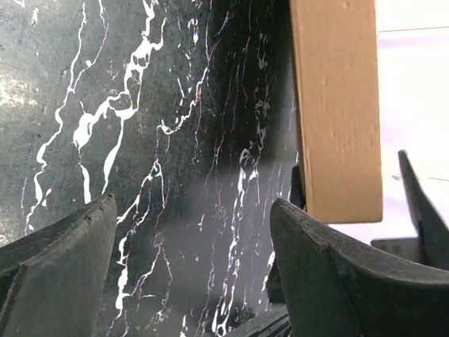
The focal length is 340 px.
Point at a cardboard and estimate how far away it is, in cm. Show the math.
Location: (332, 11)
Edges: (297, 96), (377, 93)
Size in pixels = √((377 − 297)² + (96 − 93)²) = 80 px
True size ≈ 5.9 cm
Distance from the camera = focal length × true size ÷ size in pixels = 340 × 5.9 ÷ 80 = 25.1 cm
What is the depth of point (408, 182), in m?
0.27
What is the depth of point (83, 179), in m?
0.20
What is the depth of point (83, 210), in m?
0.12
